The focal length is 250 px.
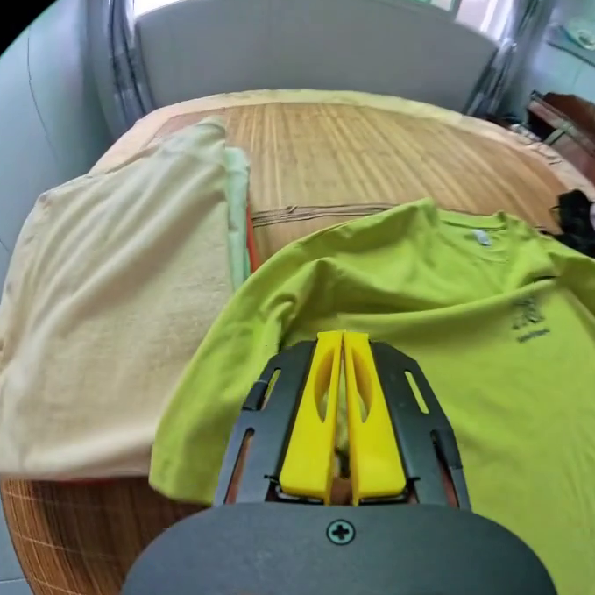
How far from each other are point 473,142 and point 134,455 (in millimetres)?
1083

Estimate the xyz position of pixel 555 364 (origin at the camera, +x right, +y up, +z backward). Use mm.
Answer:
(343, -77, -203)

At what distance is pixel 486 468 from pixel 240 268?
306 mm

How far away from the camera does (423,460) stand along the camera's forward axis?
0.178 ft

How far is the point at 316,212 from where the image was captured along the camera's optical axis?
13.21 inches

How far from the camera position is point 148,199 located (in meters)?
0.208

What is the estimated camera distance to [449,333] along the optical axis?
224 millimetres

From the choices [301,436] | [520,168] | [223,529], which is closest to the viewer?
[223,529]

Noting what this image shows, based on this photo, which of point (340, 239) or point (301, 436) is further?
point (340, 239)

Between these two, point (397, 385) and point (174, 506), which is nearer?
point (397, 385)

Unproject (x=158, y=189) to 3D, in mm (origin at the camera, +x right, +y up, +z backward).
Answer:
(-136, 106, -213)

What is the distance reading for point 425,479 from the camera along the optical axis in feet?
0.160

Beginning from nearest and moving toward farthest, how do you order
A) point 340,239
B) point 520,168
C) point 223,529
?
point 223,529, point 340,239, point 520,168

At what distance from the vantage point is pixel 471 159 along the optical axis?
20.45 inches

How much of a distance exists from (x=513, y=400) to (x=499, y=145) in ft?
3.543

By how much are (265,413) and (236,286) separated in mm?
149

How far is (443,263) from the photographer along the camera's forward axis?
284 mm

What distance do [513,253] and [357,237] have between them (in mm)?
279

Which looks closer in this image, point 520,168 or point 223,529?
point 223,529

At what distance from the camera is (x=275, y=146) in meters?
0.466

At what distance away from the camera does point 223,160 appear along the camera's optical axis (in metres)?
0.246

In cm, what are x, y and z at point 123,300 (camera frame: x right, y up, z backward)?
(-13.7, 0.3, -17.1)

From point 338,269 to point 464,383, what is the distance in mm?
174
